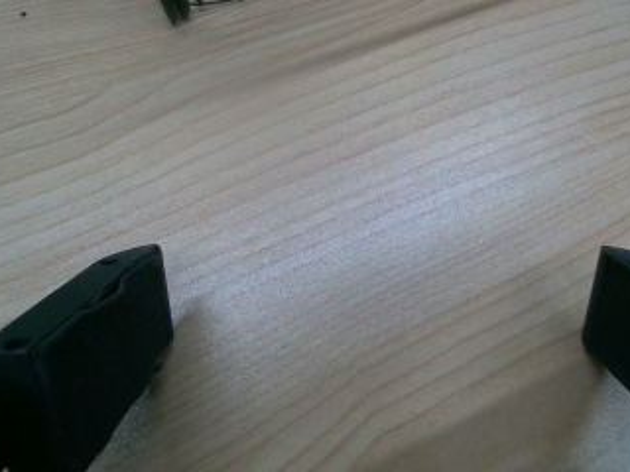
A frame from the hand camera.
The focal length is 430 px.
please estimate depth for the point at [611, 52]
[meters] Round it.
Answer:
approx. 0.13 m
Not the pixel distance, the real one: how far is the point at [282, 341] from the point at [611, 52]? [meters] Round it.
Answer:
approx. 0.14 m
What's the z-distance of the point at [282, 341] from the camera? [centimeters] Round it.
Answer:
approx. 10 cm
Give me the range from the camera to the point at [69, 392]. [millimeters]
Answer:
approx. 61 mm
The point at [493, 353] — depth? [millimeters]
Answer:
approx. 94 mm
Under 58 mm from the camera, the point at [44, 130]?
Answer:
no
